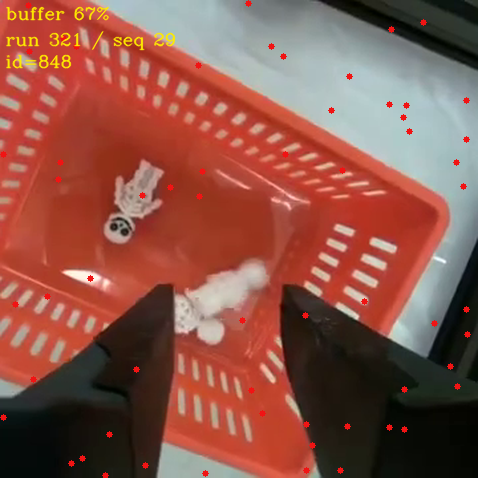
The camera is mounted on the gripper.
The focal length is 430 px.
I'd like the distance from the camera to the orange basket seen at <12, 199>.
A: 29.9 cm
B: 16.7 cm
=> B
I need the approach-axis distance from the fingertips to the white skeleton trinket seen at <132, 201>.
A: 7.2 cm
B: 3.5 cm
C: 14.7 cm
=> A
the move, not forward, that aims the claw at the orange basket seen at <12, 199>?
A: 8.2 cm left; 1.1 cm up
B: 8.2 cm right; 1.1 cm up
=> A
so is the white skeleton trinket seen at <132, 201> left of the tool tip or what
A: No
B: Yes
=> B
